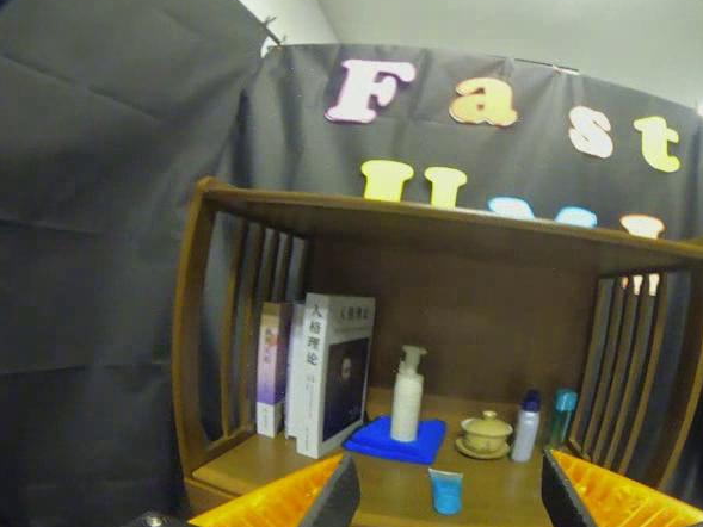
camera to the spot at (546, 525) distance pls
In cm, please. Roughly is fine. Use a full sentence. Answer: From the viewpoint of this photo, the spot at (546, 525) is 30 centimeters away.
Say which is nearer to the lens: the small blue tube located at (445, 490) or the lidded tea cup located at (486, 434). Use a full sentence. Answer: Comparing the small blue tube located at (445, 490) with the lidded tea cup located at (486, 434), the nearer to the camera is the small blue tube.
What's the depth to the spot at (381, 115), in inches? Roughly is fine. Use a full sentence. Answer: The spot at (381, 115) has a depth from the camera of 49 inches.
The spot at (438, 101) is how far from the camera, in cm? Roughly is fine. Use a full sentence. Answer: Looking through the camera, the spot at (438, 101) is about 121 centimeters away.
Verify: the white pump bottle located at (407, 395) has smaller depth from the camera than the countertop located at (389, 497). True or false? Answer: False
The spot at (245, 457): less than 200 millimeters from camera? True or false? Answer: False
